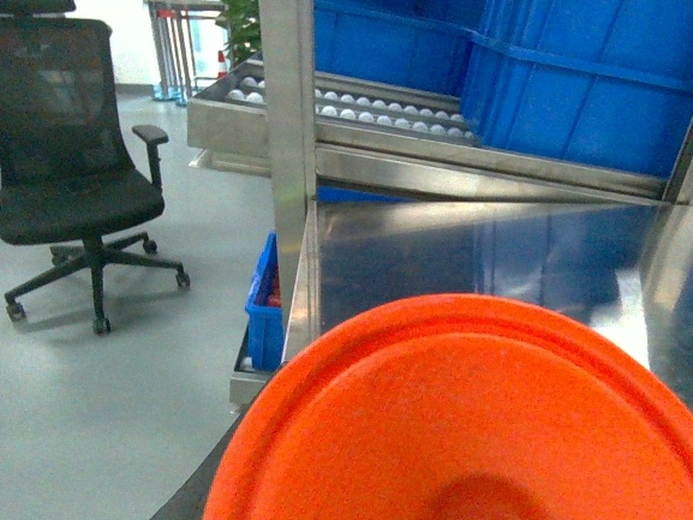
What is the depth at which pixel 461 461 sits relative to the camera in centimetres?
8.3

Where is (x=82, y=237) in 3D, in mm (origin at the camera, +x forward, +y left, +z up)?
(1594, 858, 73)

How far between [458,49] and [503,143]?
1.539 feet

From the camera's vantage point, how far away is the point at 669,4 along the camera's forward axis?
68.5 cm

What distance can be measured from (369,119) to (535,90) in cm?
31.9

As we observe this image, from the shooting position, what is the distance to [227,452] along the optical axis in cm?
7.9

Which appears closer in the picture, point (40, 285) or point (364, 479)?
point (364, 479)

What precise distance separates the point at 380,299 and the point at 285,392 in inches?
16.50

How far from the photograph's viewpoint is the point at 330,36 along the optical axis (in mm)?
1146

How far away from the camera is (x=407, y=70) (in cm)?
118.9

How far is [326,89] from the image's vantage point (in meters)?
1.122

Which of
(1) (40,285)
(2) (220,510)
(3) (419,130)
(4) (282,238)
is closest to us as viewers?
(2) (220,510)

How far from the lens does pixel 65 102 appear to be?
179.4cm

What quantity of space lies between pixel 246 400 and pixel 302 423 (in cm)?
99.6

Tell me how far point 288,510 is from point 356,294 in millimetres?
436

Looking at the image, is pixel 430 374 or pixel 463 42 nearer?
pixel 430 374

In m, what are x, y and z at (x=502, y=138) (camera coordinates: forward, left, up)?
(0.802, -0.259, 0.203)

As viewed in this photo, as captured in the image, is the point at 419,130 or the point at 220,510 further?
the point at 419,130

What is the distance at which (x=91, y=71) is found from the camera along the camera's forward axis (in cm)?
179.5

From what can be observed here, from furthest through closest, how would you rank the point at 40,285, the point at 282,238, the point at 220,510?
1. the point at 40,285
2. the point at 282,238
3. the point at 220,510

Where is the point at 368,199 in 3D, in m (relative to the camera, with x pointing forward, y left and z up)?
(0.787, -0.034, 0.097)

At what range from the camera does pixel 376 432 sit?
84 millimetres

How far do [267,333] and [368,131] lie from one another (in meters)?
0.471
